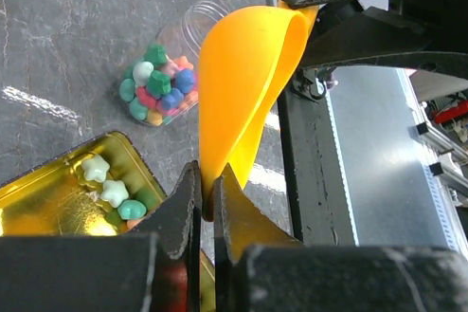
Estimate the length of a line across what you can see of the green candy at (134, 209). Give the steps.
Real size ≈ 2.4 cm
Edge pixels: (117, 209), (146, 209)
Size in the image = 146 - 117 = 29 px
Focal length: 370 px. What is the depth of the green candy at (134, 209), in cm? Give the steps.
Distance from the camera = focal length · real size / size in the image = 370 · 2.4 / 29 = 30.6 cm
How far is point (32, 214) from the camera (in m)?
0.276
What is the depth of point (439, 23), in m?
0.228
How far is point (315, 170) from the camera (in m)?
0.555
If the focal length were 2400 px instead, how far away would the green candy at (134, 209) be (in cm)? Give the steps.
Distance from the camera = focal length · real size / size in the image = 2400 · 2.4 / 29 = 198.6 cm
